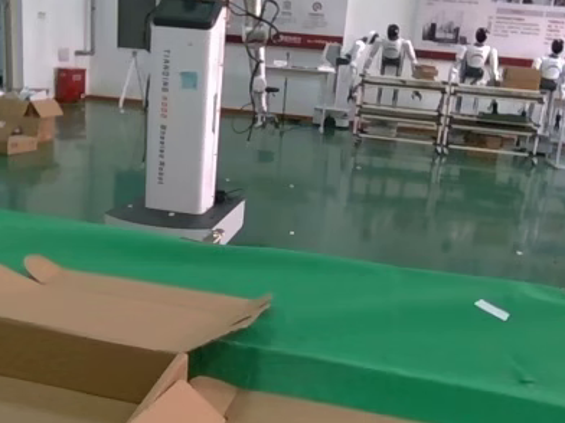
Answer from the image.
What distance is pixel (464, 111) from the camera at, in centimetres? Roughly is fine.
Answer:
about 598 cm
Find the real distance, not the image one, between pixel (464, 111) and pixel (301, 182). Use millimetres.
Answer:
about 2473 mm
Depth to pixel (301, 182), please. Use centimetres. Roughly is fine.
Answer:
about 447 cm
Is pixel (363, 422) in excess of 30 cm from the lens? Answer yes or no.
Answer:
yes
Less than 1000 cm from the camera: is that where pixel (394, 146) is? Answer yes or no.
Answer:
yes
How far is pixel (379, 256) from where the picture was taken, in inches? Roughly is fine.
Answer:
about 122 in
